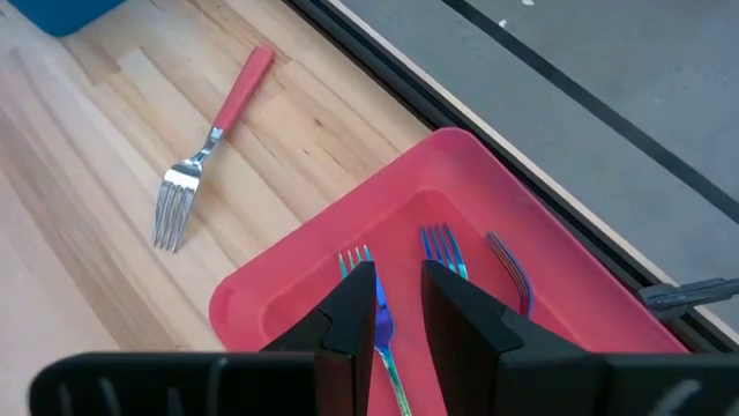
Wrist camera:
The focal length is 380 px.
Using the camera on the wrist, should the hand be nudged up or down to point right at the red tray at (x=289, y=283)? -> Down.
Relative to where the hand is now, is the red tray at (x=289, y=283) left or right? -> Left.
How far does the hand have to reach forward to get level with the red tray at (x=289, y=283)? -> 5.2 inches.
